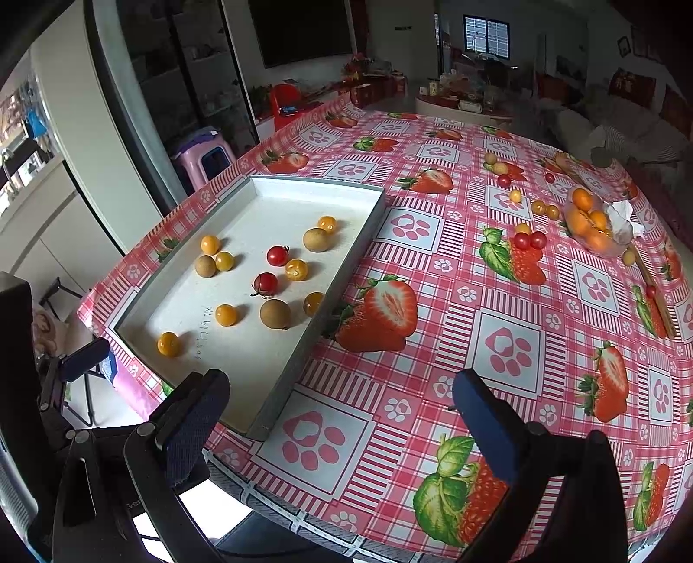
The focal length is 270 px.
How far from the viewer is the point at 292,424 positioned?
182mm

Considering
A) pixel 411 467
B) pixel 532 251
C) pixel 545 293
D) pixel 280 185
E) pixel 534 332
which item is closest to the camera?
pixel 411 467

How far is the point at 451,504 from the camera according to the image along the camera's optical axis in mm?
129

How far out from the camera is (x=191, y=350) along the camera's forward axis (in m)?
0.225

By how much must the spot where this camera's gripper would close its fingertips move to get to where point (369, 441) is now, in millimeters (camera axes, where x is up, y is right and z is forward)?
(-67, 20, 39)

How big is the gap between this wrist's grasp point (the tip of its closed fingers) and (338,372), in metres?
0.078

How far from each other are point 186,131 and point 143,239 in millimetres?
1609

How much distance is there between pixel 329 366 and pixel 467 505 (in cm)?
15.4

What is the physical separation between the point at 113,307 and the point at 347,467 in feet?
1.046

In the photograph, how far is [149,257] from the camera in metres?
0.282

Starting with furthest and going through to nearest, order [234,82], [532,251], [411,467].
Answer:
[234,82] > [532,251] > [411,467]

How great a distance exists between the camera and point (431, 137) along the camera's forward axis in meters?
0.471

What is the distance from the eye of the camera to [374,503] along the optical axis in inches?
5.47

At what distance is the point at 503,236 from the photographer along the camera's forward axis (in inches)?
10.71

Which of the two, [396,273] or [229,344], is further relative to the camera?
[396,273]

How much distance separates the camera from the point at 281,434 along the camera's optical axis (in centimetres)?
17.8

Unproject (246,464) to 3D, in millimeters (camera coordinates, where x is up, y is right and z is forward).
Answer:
(-126, -70, 162)

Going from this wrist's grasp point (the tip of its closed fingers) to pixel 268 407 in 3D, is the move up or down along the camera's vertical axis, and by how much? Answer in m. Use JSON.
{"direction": "down", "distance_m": 0.038}

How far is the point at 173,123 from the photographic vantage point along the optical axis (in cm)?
115.8

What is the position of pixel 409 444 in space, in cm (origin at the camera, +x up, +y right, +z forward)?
(-10.5, 5.0, 16.3)

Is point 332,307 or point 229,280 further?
point 229,280

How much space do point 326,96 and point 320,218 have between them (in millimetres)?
2857

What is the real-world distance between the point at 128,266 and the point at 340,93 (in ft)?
10.434

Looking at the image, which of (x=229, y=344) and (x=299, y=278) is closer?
(x=229, y=344)

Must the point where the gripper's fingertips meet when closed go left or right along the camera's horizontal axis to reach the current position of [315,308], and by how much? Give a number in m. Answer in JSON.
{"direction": "left", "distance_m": 0.021}

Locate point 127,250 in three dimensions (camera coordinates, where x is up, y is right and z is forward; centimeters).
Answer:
(22.7, -105.3, 100.1)

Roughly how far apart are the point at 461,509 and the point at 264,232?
34.7 centimetres
